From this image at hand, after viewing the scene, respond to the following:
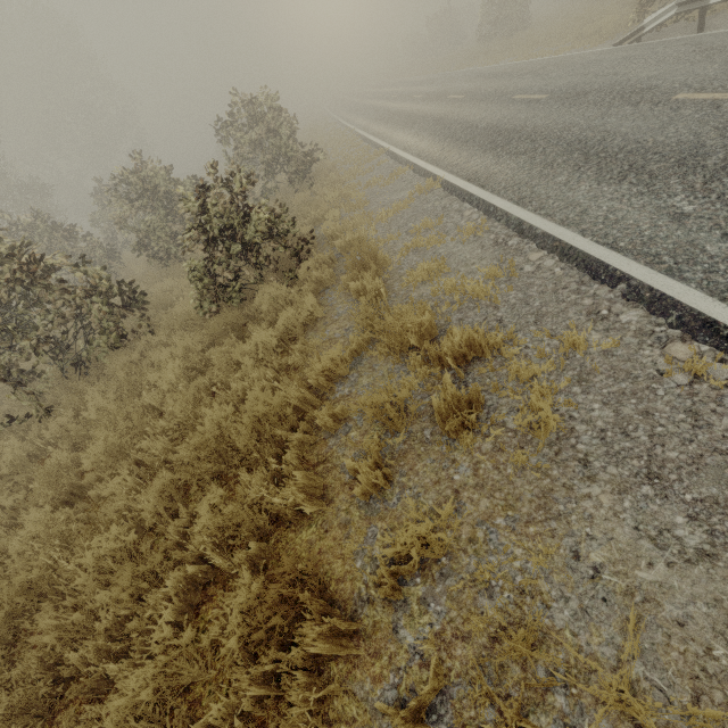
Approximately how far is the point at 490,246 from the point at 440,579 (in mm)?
4801

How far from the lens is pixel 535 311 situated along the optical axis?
4227mm

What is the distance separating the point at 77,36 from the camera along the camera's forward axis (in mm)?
33812

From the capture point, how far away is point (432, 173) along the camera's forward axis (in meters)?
9.11

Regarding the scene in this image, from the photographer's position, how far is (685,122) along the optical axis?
18.4 ft

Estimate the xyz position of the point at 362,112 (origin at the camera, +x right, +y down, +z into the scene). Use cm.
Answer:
(-12, -1740, 2514)

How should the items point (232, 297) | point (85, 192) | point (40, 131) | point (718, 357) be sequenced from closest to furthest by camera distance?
point (718, 357), point (232, 297), point (40, 131), point (85, 192)

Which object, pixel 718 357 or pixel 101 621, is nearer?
pixel 718 357

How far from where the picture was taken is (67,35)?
32.7 metres

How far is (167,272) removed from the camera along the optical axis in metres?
11.9

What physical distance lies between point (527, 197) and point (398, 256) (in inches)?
90.6

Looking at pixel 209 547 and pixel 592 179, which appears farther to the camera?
pixel 592 179

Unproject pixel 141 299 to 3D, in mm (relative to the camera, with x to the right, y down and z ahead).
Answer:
(-5179, -1497, 8477)

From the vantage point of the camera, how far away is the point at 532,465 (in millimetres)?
2918

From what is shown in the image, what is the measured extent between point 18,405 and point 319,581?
926cm

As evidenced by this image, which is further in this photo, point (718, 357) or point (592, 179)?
point (592, 179)

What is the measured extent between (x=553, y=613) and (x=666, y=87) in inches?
374

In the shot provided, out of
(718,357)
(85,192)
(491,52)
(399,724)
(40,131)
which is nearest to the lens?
(399,724)

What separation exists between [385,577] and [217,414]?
9.70 feet

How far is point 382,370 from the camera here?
4.51 m

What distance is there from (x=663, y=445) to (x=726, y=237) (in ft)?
8.32

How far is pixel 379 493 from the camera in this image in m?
3.29

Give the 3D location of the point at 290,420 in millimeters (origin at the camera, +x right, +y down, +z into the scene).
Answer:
(-872, 670, 4328)
